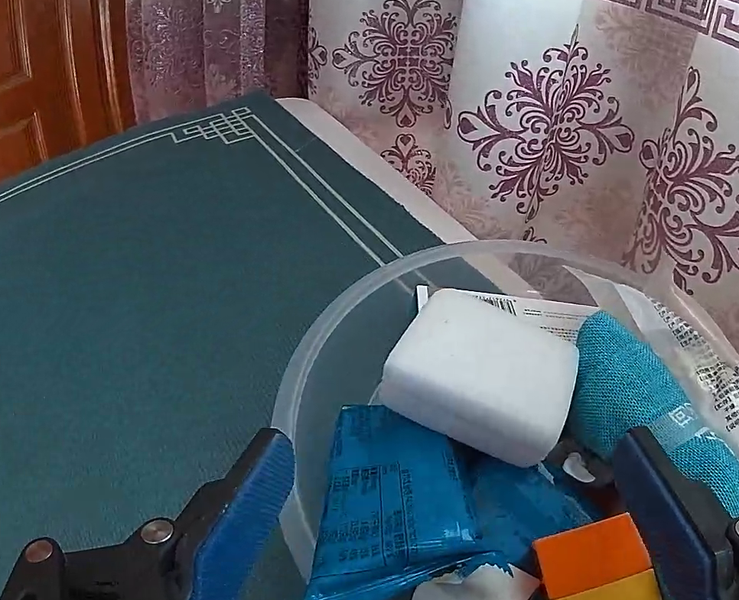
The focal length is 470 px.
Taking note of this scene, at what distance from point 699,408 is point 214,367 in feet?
0.699

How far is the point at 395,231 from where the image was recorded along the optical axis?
30.2 centimetres

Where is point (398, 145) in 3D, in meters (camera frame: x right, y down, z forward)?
(0.026, -0.160, 0.470)

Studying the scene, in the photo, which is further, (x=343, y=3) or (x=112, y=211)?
(x=343, y=3)

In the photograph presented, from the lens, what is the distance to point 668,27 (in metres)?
0.214

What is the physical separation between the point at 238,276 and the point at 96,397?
0.108 m

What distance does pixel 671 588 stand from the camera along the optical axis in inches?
2.45

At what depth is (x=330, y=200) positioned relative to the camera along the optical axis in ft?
1.069

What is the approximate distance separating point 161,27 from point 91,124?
0.490 m

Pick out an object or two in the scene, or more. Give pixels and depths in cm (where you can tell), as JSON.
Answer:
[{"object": "clear plastic bowl", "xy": [332, 337]}, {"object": "orange-and-yellow brick", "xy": [600, 582], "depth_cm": 10.2}, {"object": "teal cloth pouch", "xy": [638, 379], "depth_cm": 13.5}, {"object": "blue snack packet", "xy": [389, 520], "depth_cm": 11.9}, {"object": "white sponge", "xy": [481, 375], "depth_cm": 14.6}, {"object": "teal table mat", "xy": [71, 341], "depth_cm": 23.0}]

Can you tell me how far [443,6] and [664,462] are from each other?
42.1cm

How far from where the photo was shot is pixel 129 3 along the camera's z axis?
466mm

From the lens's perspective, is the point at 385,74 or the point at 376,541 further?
the point at 385,74

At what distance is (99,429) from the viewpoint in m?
0.194

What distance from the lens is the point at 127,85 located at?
30.31 inches

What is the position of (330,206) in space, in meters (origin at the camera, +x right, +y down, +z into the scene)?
(-0.028, -0.064, 0.321)

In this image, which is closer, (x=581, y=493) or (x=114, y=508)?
(x=581, y=493)

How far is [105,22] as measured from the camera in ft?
2.194
